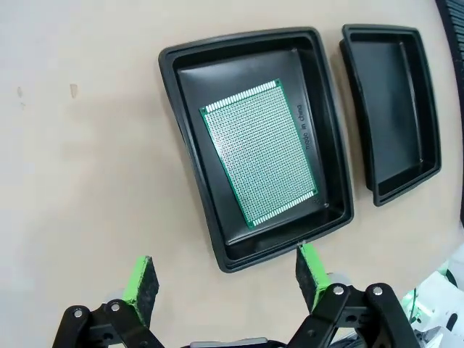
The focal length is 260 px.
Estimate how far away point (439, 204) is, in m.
0.325
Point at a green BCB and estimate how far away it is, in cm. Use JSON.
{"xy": [260, 151], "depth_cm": 23.5}
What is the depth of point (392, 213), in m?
0.294
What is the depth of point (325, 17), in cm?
22.9
